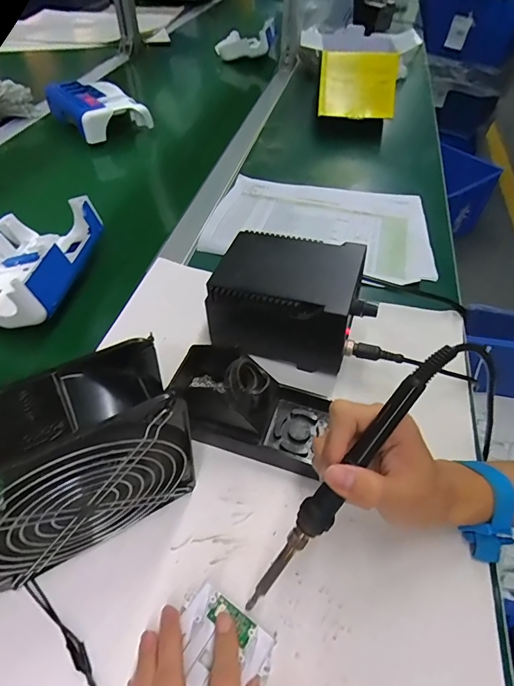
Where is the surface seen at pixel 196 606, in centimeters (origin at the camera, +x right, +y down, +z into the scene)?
(-4.1, 17.8, 27.8)

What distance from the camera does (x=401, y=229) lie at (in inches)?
23.32

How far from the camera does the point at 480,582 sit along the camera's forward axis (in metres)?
0.30

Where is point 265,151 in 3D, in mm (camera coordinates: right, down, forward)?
(14, -334, 716)

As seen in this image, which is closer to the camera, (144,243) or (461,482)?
(461,482)

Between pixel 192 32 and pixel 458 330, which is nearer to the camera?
pixel 458 330

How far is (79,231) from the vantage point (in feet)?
1.71

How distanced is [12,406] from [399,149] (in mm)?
782

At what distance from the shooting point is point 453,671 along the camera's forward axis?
0.27 meters

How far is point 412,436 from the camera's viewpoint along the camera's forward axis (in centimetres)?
27.4

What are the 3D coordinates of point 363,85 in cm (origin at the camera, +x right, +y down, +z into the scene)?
(20.1, -48.4, 77.1)

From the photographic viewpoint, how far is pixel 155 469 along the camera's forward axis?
273 millimetres

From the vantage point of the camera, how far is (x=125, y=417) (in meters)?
0.22

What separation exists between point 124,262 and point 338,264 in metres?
1.02

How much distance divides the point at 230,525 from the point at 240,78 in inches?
44.27

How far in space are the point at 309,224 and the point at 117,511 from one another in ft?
1.55

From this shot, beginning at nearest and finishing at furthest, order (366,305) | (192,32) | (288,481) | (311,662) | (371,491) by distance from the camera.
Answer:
(371,491) → (311,662) → (288,481) → (366,305) → (192,32)

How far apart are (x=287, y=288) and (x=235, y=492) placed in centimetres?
18.9

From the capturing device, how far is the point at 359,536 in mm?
321

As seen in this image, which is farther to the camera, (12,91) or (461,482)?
(12,91)

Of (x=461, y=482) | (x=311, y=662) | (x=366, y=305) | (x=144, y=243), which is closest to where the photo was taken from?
(x=311, y=662)

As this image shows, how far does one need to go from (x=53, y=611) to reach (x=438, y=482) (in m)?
0.28

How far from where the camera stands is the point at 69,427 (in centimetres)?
21.2
